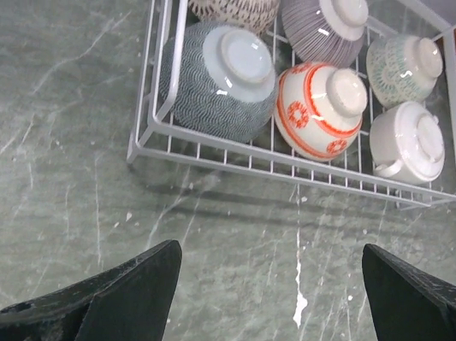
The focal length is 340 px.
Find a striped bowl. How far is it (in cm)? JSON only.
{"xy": [323, 29], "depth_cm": 36.4}
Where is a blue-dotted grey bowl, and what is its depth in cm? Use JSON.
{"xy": [227, 93], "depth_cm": 27.2}
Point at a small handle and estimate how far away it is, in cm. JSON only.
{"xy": [382, 170], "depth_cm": 40.3}
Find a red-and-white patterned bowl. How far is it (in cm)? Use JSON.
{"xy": [322, 99], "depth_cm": 33.0}
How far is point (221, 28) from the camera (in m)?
0.28
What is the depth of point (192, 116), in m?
0.28
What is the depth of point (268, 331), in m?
0.36
